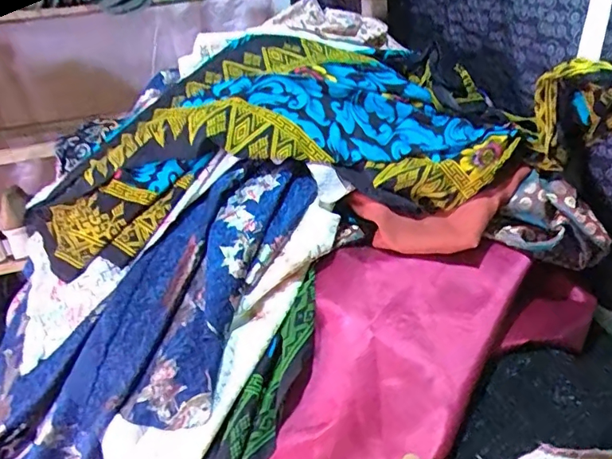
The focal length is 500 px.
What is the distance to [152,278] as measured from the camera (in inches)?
24.22

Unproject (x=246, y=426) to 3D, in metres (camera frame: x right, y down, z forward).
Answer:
(-0.059, 0.196, 0.500)

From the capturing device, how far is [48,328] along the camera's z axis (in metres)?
0.66

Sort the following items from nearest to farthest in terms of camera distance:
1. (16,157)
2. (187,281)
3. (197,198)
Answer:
(187,281), (197,198), (16,157)

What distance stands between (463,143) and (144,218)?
1.406 feet

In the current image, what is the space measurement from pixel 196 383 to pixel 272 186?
0.804 feet

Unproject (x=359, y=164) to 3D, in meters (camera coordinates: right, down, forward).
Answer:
(0.070, -0.086, 0.655)

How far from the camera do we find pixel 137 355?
58.8 centimetres

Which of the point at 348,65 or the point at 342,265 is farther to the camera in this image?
the point at 348,65

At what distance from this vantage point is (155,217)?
0.63 m

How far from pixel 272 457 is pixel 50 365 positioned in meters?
0.32

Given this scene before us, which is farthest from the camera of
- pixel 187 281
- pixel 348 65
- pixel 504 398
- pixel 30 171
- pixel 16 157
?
pixel 30 171

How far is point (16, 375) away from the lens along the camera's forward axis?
0.66 metres

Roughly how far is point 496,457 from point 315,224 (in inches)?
12.20

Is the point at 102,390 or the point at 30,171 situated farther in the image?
the point at 30,171

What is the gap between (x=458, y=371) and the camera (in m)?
0.51

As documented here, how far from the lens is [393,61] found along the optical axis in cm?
77.6

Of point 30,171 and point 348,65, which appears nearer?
point 348,65

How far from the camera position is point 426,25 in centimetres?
105.3

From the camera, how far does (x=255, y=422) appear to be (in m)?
0.50

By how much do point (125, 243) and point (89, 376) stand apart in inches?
6.46

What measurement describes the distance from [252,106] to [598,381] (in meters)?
0.53

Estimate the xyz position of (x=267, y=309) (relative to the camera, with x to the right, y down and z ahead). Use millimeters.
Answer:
(-44, 92, 575)
